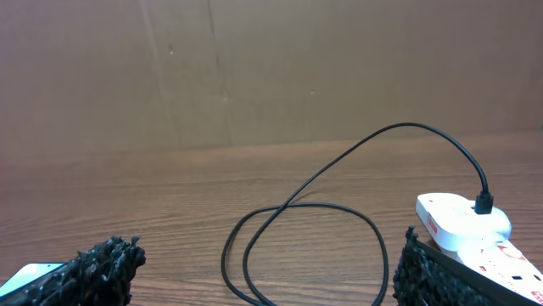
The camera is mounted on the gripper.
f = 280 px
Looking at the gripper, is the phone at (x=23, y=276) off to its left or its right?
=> The answer is left.
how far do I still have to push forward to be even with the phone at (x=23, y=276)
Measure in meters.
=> Estimated 0.170 meters.
